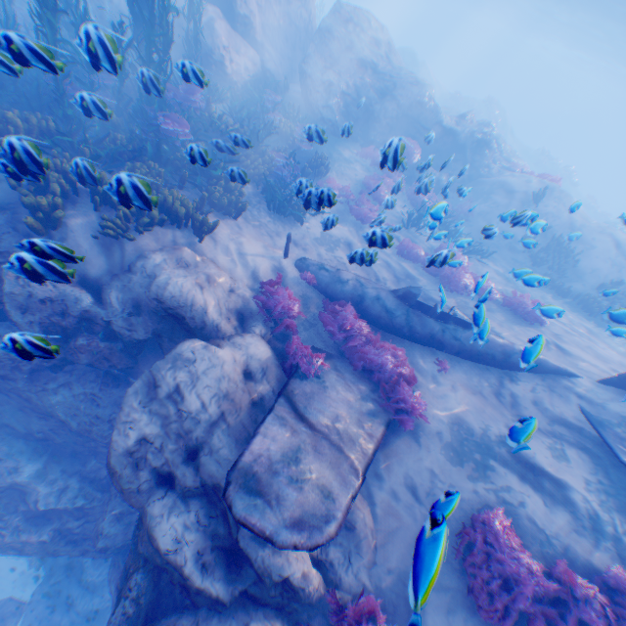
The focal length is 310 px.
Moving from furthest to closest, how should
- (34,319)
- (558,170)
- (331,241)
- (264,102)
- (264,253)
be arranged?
(558,170) → (264,102) → (331,241) → (264,253) → (34,319)

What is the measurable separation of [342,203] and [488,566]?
12.1 m

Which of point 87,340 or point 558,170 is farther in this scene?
point 558,170

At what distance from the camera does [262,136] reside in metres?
11.9

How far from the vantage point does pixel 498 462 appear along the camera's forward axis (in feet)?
21.5

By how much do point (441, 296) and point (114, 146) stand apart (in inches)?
363

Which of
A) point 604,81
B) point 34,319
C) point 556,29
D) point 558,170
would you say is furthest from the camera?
point 604,81

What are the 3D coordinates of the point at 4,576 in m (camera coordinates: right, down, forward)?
(-16.39, 14.00, 16.62)

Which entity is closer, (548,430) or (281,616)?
(281,616)

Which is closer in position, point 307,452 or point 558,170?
point 307,452

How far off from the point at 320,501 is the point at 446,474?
3167 millimetres

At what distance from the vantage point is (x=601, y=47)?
118 ft

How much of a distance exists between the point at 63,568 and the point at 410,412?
15.2 m

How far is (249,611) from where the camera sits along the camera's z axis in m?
4.93

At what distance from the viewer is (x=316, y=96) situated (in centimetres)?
1566

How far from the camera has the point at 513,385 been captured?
26.6ft

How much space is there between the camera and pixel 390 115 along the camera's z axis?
662 inches

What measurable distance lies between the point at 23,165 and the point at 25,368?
5383mm

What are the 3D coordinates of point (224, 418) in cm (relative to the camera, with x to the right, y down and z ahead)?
(-166, 197, 586)

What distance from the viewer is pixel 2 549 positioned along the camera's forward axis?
812 centimetres

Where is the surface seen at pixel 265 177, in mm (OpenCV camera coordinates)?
(-1782, -5089, 11758)

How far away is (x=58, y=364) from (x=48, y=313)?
1474 millimetres

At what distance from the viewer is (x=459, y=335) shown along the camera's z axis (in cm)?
857
